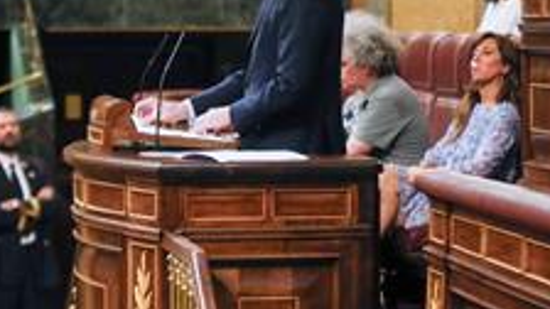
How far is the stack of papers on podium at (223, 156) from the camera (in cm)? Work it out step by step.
Endpoints: (139, 156), (308, 157)
Physical span ≈ 38.4 cm
Span in the image = √((308 − 139)² + (157 − 156)²) = 169 px
Focal length ≈ 2090 px
Depth = focal length × physical span ÷ span in the image = 2090 × 38.4 ÷ 169 = 474.9 cm
